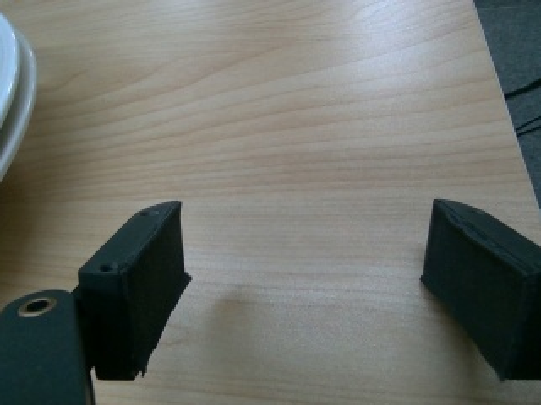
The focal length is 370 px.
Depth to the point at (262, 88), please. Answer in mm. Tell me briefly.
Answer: The estimated depth of the point at (262, 88) from the camera is 167 millimetres.
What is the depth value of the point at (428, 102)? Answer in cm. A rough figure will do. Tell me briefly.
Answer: Looking through the camera, the point at (428, 102) is about 14 centimetres away.
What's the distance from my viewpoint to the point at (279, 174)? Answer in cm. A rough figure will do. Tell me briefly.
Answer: The distance from the camera to the point at (279, 174) is 14 centimetres.
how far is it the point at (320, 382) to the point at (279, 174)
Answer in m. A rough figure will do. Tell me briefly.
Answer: The 3D distance between the point at (320, 382) and the point at (279, 174) comes to 0.07 metres.
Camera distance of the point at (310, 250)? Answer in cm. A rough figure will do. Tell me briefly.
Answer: The range from the camera to the point at (310, 250) is 12 centimetres.
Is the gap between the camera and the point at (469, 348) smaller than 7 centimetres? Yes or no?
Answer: no
